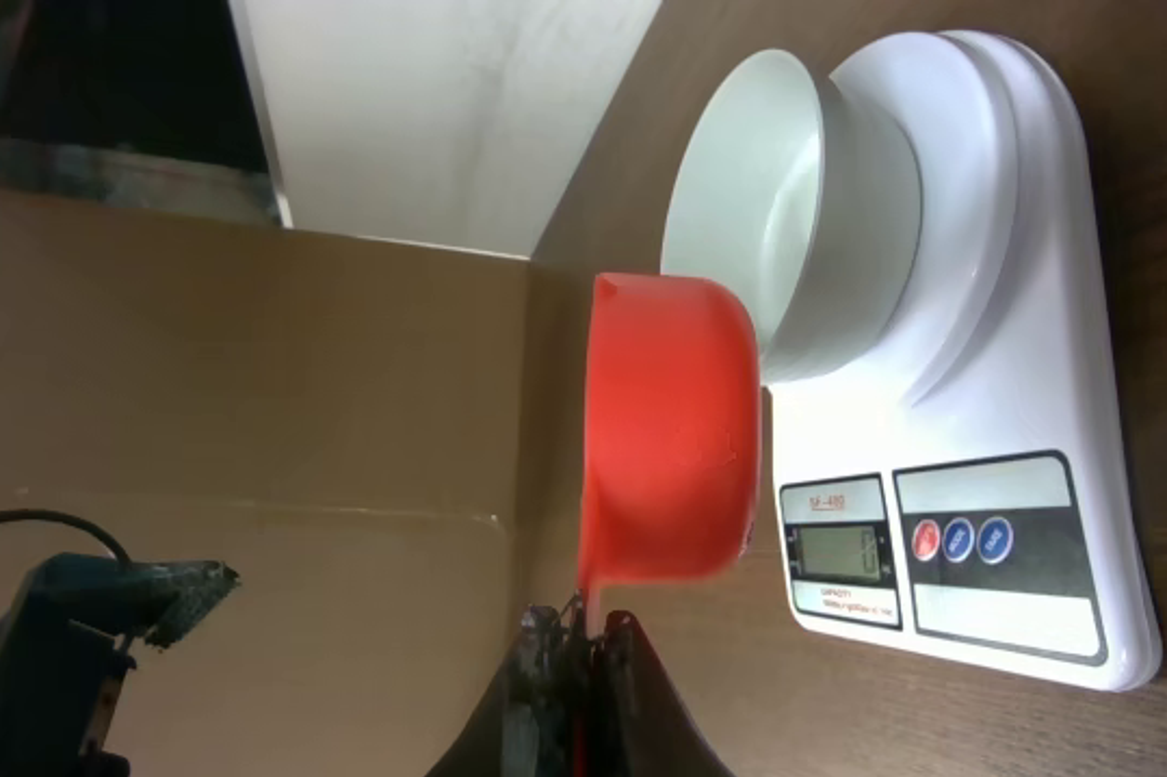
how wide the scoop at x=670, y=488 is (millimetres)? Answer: Somewhere near 26 mm.
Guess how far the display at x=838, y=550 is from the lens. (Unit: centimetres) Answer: 27.8 cm or so.
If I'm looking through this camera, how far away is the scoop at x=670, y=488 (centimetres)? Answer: I'd say 10.4 cm.
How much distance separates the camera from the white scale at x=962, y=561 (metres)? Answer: Depth: 0.220 m.
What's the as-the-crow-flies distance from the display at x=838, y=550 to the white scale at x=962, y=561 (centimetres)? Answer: Around 6.2 cm.
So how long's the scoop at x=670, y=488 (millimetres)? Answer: I'd guess 50 mm.
